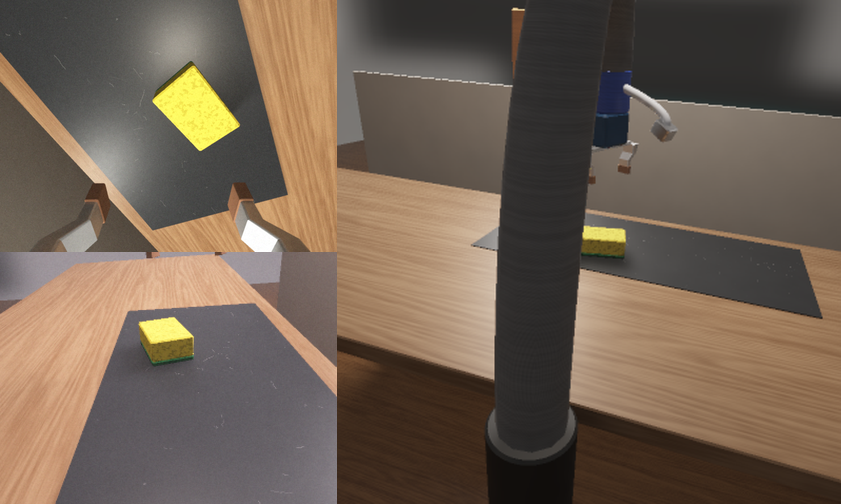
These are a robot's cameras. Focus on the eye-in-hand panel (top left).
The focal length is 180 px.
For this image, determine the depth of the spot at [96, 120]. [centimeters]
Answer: Approximately 26.1 cm.
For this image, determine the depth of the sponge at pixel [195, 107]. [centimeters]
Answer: Approximately 20.6 cm.
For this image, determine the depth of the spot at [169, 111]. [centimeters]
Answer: Approximately 21.0 cm.
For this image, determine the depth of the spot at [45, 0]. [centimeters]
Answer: Approximately 19.4 cm.
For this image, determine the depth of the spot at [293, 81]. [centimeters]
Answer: Approximately 22.6 cm.
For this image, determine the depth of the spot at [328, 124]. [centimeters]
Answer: Approximately 25.3 cm.
